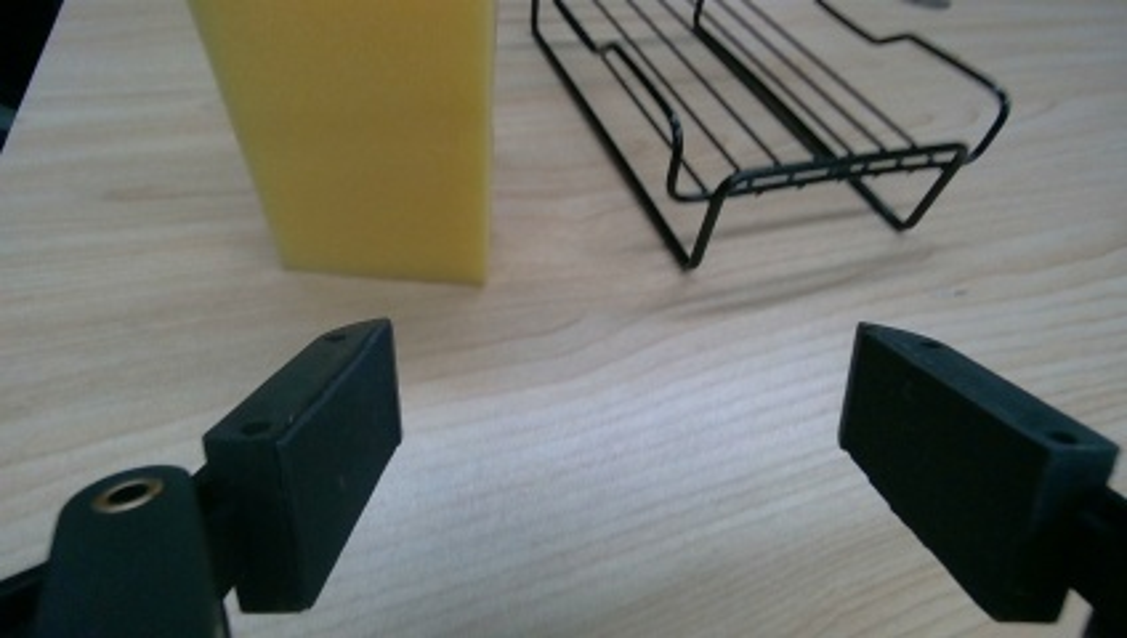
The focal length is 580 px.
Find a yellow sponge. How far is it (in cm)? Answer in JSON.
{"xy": [354, 78], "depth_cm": 14.3}
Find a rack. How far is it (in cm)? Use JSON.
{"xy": [769, 126], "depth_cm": 29.3}
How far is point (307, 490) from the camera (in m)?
0.066
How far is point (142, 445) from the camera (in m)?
0.153
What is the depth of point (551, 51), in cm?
30.8
